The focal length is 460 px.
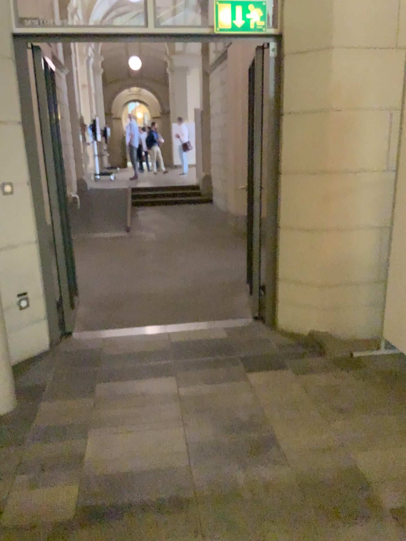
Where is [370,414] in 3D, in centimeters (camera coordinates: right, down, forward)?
(91, 81, 248)

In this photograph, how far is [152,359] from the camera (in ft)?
10.4

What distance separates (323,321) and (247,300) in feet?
3.15

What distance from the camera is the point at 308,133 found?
3.13 meters

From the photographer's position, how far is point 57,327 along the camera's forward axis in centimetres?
350

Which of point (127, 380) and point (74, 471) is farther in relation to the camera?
point (127, 380)

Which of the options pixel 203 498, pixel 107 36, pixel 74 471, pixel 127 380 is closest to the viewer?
pixel 203 498

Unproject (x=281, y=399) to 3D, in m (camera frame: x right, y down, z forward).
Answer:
(0.46, 0.78, 2.65)

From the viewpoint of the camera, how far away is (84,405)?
8.59ft

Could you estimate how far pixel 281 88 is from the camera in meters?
3.22

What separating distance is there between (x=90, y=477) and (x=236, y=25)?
2.88m

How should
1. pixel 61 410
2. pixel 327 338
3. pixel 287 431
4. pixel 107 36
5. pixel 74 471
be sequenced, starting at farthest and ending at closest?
pixel 327 338 → pixel 107 36 → pixel 61 410 → pixel 287 431 → pixel 74 471

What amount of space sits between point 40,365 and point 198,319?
135 cm

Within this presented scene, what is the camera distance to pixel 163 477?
2055 mm

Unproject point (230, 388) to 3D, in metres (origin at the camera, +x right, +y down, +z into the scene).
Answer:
(0.17, 0.76, 2.78)

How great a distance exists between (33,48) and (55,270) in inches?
61.2

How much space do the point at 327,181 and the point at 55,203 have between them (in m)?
1.99

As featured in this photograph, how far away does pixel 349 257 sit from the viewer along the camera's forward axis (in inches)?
130

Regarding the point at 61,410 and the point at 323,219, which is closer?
the point at 61,410

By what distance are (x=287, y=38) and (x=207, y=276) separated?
102 inches

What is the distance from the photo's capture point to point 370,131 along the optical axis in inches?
122

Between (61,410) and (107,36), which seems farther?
(107,36)

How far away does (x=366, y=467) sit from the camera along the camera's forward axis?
209 centimetres
